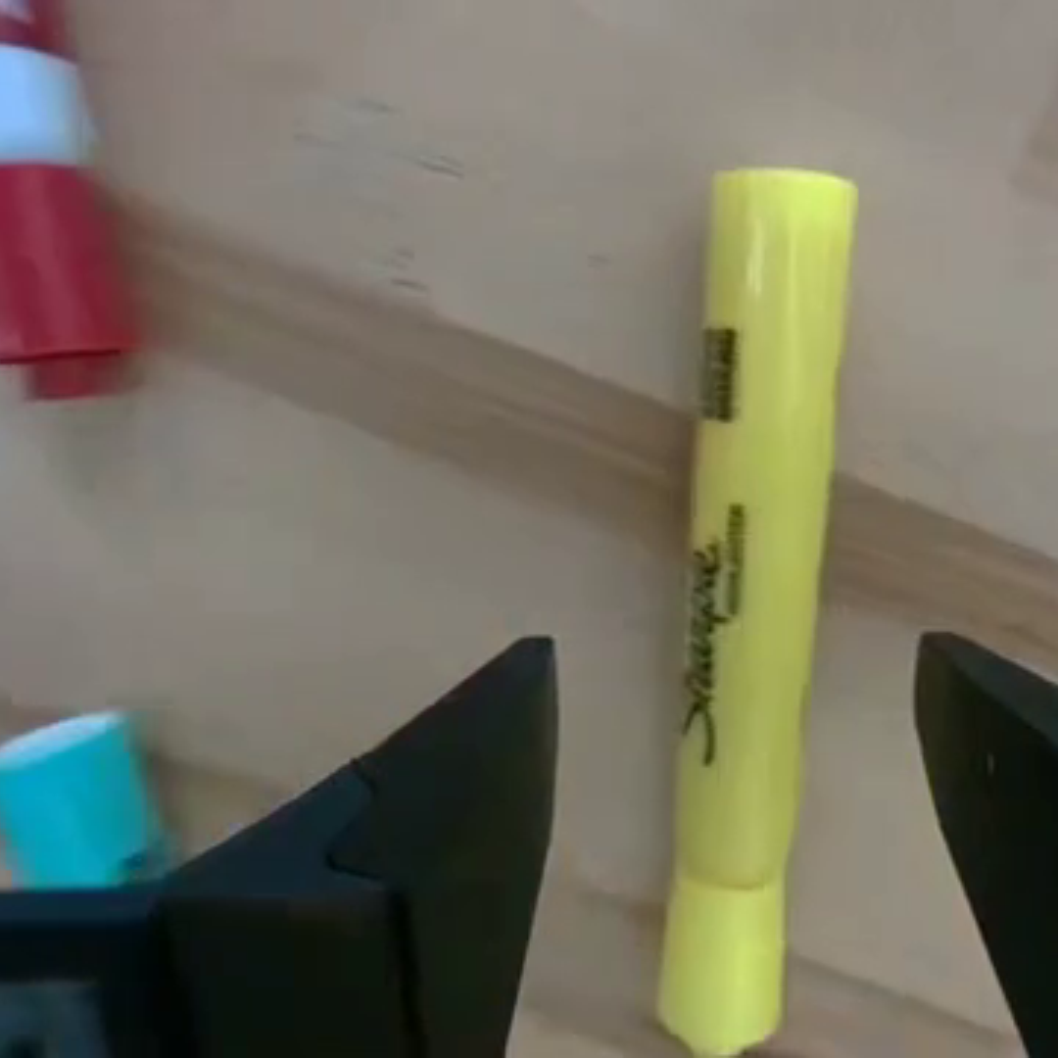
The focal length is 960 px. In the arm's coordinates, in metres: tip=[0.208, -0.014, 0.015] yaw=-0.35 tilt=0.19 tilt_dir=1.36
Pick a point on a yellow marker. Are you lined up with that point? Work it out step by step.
Yellow marker: at (742, 589)
Spot straight below the gripper: (749, 638)
Gap right in the picture: about -0.001 m
Gap up in the picture: about 0.007 m
Picture right, in the arm's axes = (cos(yaw), sin(yaw)) = (cos(-0.35), sin(-0.35)) = (0.939, -0.343)
Picture up, in the arm's axes = (-sin(yaw), cos(yaw)) = (0.343, 0.939)
Move = gap right * picture right + gap up * picture up = -0.001 * (0.939, -0.343) + 0.007 * (0.343, 0.939) = (0.001, 0.007) m
Goal = tip + move = (0.208, -0.014) + (0.001, 0.007) = (0.209, -0.007) m
Length of the move = sqrt(0.001^2 + 0.007^2) = 0.007 m
Lined up (within 0.02 m)? 0.007 < 0.02, so yes
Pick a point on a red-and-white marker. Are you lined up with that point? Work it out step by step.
Red-and-white marker: at (10, 177)
Spot straight below the gripper: (749, 638)
Gap right in the picture: about -0.091 m
Gap up in the picture: about 0.058 m
Picture right, in the arm's axes = (cos(yaw), sin(yaw)) = (cos(-0.35), sin(-0.35)) = (0.939, -0.343)
Picture up, in the arm's axes = (-sin(yaw), cos(yaw)) = (0.343, 0.939)
Move = gap right * picture right + gap up * picture up = -0.091 * (0.939, -0.343) + 0.058 * (0.343, 0.939) = (-0.066, 0.086) m
Goal = tip + move = (0.208, -0.014) + (-0.066, 0.086) = (0.142, 0.072) m
Length of the move = sqrt((-0.066)^2 + 0.086^2) = 0.108 m
Lined up (within 0.02 m)? 0.108 >= 0.02, so no
